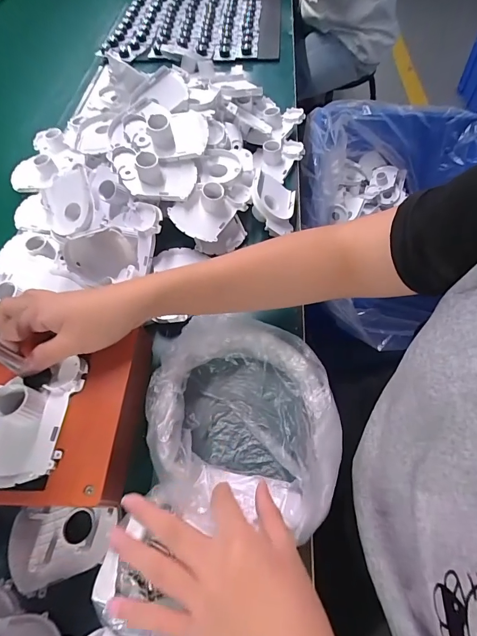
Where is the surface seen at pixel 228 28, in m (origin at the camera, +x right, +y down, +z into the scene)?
(-0.018, -0.610, 0.718)

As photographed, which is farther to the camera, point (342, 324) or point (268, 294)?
point (342, 324)

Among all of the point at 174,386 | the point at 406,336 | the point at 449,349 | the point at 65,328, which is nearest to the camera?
the point at 449,349

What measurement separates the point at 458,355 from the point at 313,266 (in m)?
0.147

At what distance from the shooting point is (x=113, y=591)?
281 mm

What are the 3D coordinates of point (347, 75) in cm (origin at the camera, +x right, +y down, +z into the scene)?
(33.5, -74.1, 102.1)

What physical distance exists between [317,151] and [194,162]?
0.424 meters

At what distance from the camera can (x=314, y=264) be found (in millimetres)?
336

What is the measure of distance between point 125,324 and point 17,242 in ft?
0.861

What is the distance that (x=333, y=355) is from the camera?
0.645 meters

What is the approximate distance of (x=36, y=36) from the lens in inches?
45.84

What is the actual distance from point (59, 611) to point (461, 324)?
37.1 centimetres

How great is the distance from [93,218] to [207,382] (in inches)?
9.35

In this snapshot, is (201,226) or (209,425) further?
(201,226)

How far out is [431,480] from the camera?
10.30 inches

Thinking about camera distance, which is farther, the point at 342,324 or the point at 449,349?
the point at 342,324

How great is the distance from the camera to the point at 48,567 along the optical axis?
0.309 meters

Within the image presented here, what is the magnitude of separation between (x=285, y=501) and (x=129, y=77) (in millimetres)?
599

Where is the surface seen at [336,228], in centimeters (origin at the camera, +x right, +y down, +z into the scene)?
(9.7, -8.8, 34.1)

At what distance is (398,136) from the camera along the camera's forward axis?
2.663 ft

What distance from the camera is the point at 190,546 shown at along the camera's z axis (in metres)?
0.246

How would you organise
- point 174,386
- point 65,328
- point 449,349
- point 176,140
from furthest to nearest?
point 176,140, point 174,386, point 65,328, point 449,349

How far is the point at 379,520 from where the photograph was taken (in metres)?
0.334
